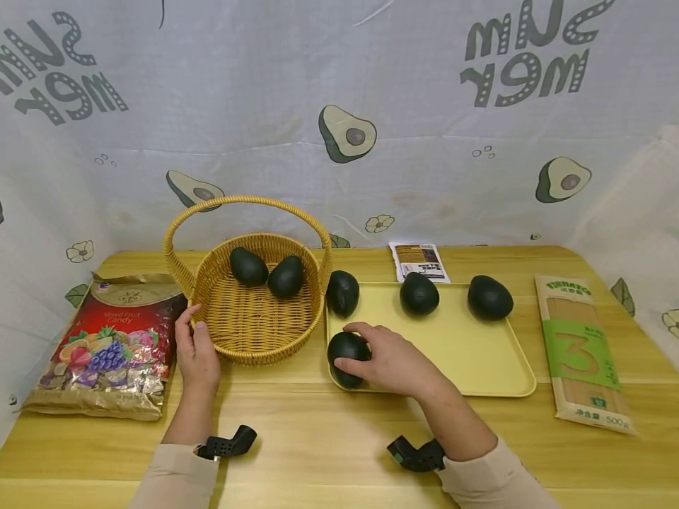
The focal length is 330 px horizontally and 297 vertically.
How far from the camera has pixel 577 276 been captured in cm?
67.5

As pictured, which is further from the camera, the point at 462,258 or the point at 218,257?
the point at 462,258

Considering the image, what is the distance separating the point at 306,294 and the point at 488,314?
1.016ft

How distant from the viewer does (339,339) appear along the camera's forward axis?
1.693ft

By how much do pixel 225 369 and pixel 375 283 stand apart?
1.050 ft

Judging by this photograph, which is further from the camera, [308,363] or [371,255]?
[371,255]

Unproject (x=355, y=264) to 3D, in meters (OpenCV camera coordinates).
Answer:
(0.030, 0.022, 0.678)

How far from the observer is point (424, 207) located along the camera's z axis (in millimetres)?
649

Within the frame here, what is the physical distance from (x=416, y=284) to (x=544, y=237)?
320mm

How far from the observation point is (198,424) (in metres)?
0.414

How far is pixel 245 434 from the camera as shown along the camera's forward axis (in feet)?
1.370

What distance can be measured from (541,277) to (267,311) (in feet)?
1.682

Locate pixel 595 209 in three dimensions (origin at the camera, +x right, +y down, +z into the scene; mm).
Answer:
(452, -90, 673)

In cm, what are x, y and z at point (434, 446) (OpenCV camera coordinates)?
(10.8, 24.8, 40.6)

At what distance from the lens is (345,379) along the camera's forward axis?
486mm

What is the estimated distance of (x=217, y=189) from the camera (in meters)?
0.544

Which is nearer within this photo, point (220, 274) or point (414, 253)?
point (220, 274)

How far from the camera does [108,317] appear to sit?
0.507m

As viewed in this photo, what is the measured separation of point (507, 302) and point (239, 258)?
46.2 centimetres

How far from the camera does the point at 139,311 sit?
0.523m

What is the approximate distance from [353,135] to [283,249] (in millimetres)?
268
